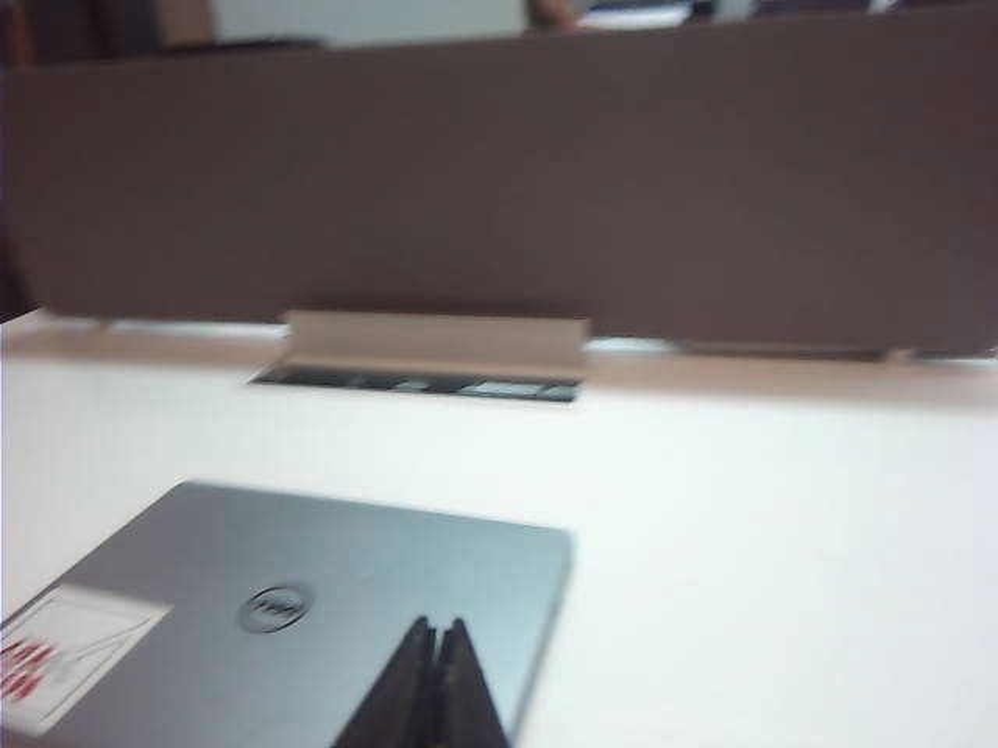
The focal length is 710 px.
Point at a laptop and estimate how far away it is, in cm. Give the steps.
Location: (237, 619)
Edges: (16, 615), (554, 615)
Size in pixels = 554 - 16 = 538 px
Actual size ≈ 33.2 cm
Depth = focal length · actual size / size in pixels = 710 · 33.2 / 538 = 43.8 cm
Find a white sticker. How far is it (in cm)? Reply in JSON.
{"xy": [74, 635], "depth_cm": 42.0}
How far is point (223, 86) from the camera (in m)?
0.774
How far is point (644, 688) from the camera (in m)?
0.388
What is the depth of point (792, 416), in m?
0.664
